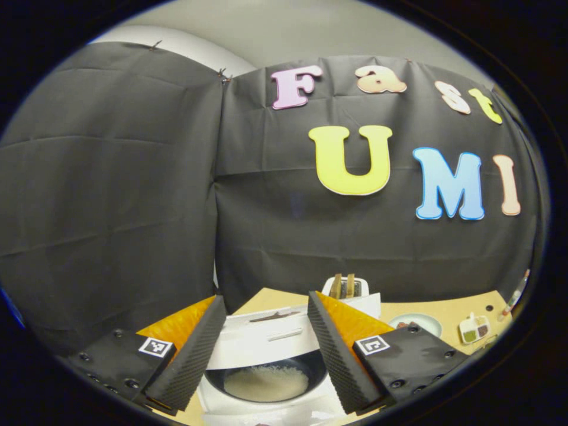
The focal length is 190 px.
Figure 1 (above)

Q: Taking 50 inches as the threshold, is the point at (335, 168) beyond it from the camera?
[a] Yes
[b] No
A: [b]
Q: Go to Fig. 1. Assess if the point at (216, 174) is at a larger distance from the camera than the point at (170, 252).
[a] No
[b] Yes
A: [b]
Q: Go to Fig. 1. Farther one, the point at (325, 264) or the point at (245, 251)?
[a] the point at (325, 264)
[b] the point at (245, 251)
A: [b]
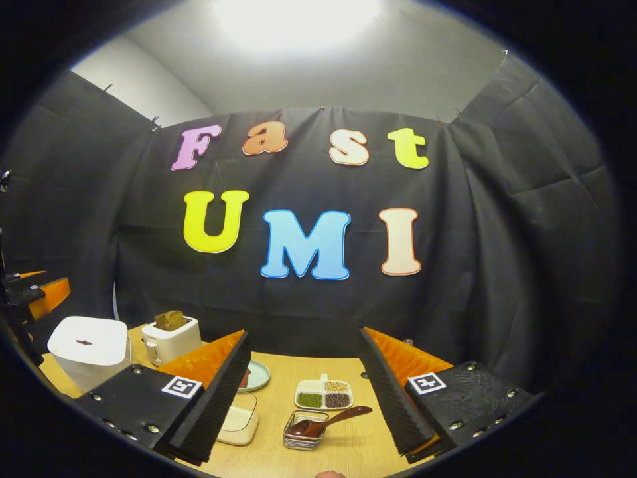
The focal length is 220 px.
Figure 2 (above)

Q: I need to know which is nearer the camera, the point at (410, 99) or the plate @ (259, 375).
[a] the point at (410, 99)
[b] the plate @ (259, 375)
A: [b]
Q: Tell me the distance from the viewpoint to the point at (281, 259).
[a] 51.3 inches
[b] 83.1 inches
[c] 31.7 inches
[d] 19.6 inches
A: [c]
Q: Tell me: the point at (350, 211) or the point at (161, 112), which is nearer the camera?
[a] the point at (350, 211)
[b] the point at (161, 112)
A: [a]
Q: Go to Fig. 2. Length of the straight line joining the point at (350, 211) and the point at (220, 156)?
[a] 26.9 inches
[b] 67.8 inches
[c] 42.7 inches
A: [a]
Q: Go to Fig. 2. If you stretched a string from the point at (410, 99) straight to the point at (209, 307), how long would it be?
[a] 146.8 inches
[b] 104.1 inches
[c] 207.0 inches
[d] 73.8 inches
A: [b]
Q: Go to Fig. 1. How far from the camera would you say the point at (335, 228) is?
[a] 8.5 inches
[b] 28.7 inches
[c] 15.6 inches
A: [b]
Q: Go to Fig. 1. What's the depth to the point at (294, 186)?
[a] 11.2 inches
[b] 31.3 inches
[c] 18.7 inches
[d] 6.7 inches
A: [b]
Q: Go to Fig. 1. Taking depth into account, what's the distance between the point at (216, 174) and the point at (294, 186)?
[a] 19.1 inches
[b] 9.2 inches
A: [a]
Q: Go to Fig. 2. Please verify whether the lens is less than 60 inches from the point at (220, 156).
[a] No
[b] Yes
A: [b]
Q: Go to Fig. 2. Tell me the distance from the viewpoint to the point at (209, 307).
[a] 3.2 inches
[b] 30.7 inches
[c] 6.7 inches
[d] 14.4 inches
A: [b]
